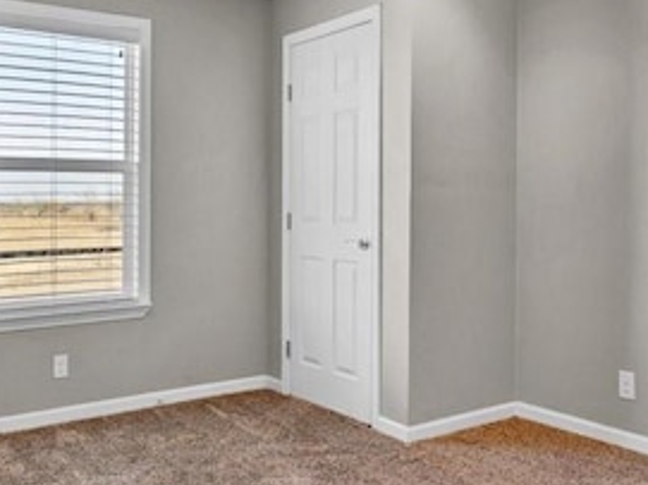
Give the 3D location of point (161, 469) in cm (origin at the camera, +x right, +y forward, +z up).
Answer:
(-71, 353, -98)

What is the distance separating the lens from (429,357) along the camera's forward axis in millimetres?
3978

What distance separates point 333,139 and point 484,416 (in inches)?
65.7

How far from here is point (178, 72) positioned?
4547 mm

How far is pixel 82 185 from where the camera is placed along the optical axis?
4.26 m

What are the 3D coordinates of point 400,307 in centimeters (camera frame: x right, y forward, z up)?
(38, 394, -31)

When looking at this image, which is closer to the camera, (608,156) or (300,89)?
(608,156)

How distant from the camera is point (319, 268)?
453cm

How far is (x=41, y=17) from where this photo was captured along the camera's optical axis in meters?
4.07

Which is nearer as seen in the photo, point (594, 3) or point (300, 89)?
point (594, 3)

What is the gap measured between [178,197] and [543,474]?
2.44 meters

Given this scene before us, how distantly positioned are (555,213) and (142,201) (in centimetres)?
221

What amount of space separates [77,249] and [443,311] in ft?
6.35

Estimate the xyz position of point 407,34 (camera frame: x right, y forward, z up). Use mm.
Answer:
(405, 3854, 1005)

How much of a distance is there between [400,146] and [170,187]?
55.3 inches

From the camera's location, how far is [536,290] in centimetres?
419

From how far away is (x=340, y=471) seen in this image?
11.5ft

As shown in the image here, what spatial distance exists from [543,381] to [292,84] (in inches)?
85.5

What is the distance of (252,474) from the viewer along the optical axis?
3.47 metres

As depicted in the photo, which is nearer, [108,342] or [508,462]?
[508,462]

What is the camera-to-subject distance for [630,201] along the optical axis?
12.3 ft
